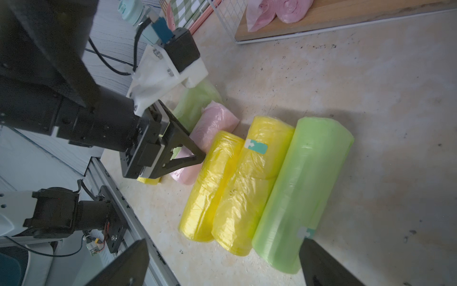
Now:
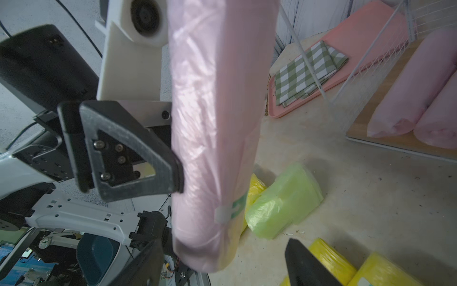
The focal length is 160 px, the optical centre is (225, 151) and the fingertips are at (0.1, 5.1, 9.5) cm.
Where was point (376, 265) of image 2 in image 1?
[257, 123]
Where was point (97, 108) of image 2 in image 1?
out of view
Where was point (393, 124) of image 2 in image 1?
[259, 3]
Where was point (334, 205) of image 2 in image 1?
[233, 105]
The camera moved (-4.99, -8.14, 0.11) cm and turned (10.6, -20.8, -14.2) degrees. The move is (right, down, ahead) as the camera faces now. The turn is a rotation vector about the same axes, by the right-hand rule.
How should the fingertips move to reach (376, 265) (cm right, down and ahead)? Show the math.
Same point in image 1: (257, 123)
Lens distortion: small, but non-square pixels can throw off triangulation
Depth ≈ 15.2 cm
Right of the camera ≈ 14.5 cm
Down from the camera ≈ 10.1 cm
Offset = (right, down, depth) - fingertips = (14.5, 10.1, 15.2) - (0.1, 5.1, 9.5) = (14.4, 5.0, 5.7) cm
Between the fingers? no
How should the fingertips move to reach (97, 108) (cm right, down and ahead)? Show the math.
Same point in image 1: out of view, so can't triangulate
Depth ≈ 9.4 cm
Right of the camera = (x - centre x) · depth / focal length = (97 - 225) · 9.4 / 160 = -7.5 cm
Down from the camera = (y - centre y) · depth / focal length = (108 - 151) · 9.4 / 160 = -2.5 cm
Offset = (right, down, depth) - fingertips = (-7.5, -2.5, 9.4) - (0.1, 5.1, 9.5) = (-7.6, -7.6, -0.1) cm
Between the fingers? no
